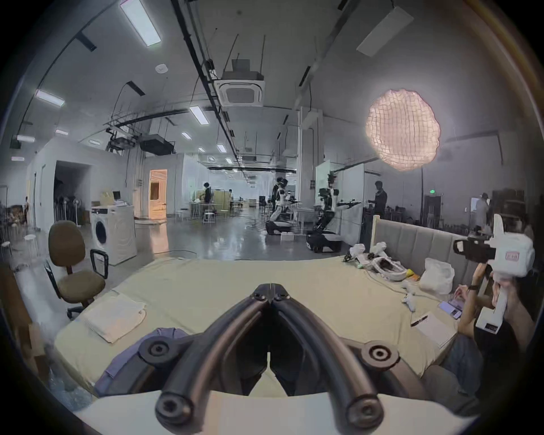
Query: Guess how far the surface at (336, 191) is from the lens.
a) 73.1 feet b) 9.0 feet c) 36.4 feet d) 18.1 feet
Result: b)
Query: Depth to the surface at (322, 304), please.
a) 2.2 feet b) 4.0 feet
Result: a)
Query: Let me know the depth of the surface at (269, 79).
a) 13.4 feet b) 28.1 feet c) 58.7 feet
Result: a)
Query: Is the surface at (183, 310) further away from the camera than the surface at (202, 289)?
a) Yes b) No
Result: b)
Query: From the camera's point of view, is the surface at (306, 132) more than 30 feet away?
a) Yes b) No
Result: b)
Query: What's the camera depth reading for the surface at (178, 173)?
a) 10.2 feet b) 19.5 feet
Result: b)
